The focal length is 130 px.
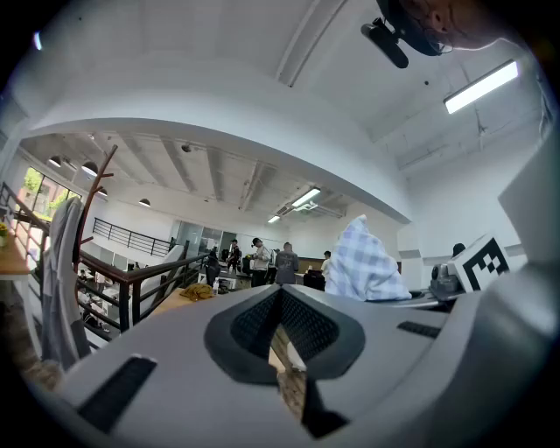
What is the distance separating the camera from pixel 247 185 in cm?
457.9

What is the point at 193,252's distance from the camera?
5.844 m

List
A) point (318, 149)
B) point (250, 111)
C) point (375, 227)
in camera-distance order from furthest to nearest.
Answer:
point (375, 227)
point (318, 149)
point (250, 111)

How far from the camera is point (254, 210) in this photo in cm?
684.6

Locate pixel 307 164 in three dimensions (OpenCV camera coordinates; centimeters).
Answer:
(25.5, -54.7, 120.1)

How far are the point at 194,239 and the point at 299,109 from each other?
6917 mm

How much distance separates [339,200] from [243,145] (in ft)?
12.679

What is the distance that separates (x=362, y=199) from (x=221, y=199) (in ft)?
20.397

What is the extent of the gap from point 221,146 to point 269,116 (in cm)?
56.7

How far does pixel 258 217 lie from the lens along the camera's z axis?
7.020 metres

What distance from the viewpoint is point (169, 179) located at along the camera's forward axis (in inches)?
186.72

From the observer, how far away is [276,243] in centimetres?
713.5

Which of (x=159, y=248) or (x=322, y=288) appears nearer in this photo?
(x=322, y=288)

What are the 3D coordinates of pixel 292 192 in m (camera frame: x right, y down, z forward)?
(0.423, -1.047, 4.753)

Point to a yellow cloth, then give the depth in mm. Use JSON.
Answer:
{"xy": [197, 291], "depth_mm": 1146}

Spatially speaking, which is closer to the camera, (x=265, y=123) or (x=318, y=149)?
(x=265, y=123)

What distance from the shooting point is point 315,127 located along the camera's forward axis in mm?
1359

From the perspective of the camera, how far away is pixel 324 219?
525.3 cm
